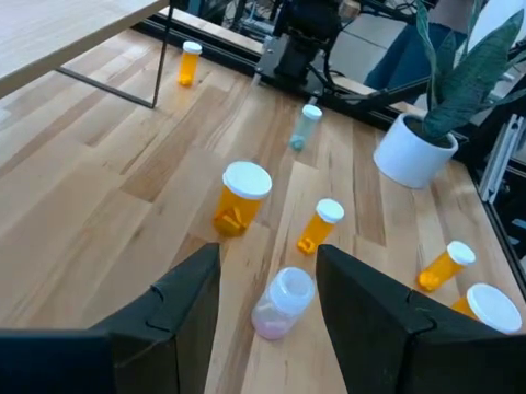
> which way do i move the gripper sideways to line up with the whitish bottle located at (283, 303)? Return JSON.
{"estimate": "right"}
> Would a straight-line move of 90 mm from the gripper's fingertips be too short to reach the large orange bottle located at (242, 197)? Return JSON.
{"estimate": true}
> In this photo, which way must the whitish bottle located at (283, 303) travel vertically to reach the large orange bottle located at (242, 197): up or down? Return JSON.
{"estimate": "up"}
